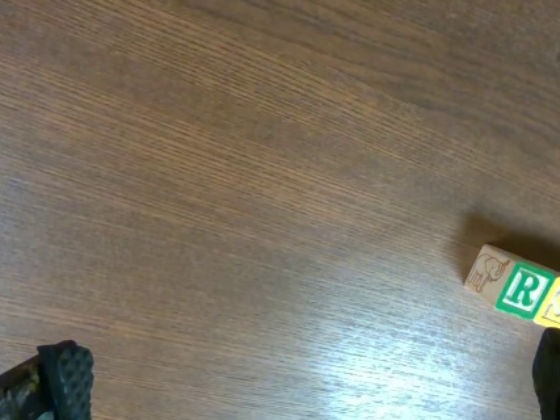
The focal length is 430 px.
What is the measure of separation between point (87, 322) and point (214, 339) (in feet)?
0.223

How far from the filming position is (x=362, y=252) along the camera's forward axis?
0.245 m

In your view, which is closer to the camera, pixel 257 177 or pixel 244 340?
pixel 257 177

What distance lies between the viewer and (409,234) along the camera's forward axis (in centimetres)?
24.7

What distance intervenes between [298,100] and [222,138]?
4.4cm

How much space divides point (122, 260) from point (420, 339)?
0.184 metres

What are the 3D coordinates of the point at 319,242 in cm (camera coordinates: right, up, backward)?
(2.2, -1.8, -23.9)

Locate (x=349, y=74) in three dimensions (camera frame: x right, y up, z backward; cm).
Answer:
(3.6, 7.1, -22.1)

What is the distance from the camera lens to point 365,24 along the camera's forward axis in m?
0.217

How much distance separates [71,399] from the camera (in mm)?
88

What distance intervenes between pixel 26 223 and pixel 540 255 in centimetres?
29.8

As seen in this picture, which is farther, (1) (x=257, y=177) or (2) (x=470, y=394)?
(2) (x=470, y=394)

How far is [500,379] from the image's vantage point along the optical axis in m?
0.283

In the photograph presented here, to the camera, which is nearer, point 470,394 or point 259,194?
point 259,194

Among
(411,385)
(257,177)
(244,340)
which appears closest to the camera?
(257,177)

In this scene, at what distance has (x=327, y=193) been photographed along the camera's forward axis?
0.766 feet

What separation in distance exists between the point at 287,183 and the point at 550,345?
158 millimetres

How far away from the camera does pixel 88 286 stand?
0.738 ft

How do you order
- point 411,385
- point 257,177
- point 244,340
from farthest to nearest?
point 411,385
point 244,340
point 257,177

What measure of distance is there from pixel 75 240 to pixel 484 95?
0.234 m

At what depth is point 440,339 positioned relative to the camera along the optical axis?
0.268m

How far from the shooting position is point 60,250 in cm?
21.8

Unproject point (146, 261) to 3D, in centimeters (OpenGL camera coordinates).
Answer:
(-7.0, -2.7, -22.7)
